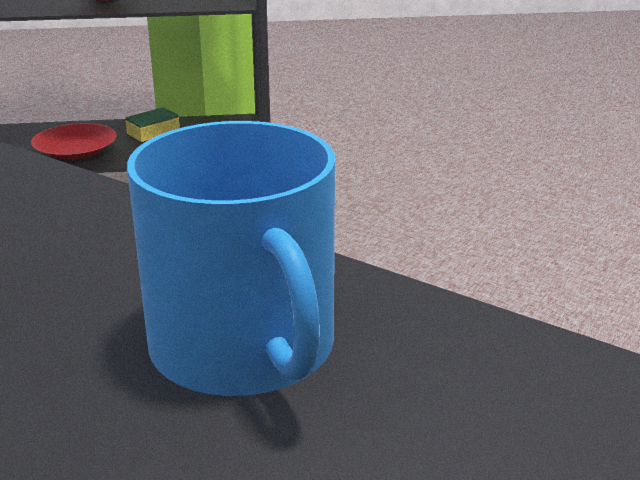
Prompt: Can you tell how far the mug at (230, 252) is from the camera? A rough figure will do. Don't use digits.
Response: Three hundred fifty millimetres

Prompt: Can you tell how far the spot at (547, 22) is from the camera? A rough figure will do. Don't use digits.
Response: Three thousand four hundred seventy-four millimetres

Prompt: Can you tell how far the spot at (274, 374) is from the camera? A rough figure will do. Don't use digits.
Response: Three hundred eighty-four millimetres

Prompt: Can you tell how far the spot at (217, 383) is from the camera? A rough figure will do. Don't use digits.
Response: Three hundred eighty-two millimetres

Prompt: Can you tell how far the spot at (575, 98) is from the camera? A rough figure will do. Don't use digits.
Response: Two thousand six hundred ninety-five millimetres

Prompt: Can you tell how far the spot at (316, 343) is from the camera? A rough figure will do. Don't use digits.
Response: Three hundred thirty-eight millimetres

